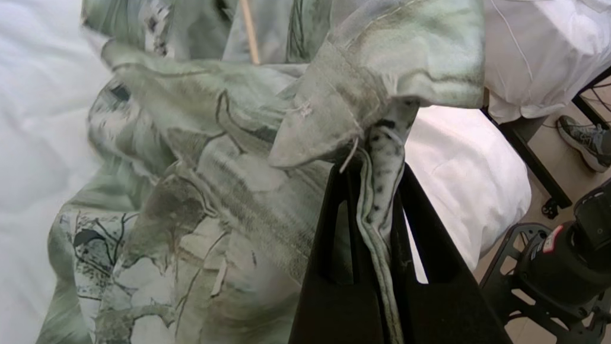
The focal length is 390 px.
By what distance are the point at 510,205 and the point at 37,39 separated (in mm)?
579

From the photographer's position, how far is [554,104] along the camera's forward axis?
95.0 centimetres

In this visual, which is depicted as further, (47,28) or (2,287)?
(47,28)

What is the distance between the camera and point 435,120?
0.493 meters

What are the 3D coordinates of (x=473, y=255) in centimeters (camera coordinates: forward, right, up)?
(46.2, 20.9, -10.4)

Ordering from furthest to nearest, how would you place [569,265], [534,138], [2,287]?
1. [534,138]
2. [569,265]
3. [2,287]

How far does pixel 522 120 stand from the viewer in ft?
3.999

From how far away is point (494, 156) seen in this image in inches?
20.20

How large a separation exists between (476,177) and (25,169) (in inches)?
18.83

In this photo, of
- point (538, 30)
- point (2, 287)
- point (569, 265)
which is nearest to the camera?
point (2, 287)

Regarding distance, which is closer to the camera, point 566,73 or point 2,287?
point 2,287

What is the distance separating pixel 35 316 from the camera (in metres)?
0.309

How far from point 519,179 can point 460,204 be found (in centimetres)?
13.7

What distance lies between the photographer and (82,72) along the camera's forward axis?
1.298 feet

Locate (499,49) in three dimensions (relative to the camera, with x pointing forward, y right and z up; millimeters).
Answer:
(910, 471, 298)

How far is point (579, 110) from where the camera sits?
152.7 cm

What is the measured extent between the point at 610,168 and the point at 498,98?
0.897 metres

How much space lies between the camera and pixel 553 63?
85.2cm

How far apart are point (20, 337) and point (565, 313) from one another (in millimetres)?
540

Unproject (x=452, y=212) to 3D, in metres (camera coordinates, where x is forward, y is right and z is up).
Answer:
(0.454, 0.178, -0.049)

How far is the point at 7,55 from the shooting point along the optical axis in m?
0.379

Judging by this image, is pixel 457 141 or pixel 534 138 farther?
pixel 534 138

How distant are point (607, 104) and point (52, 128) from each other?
6.429 feet
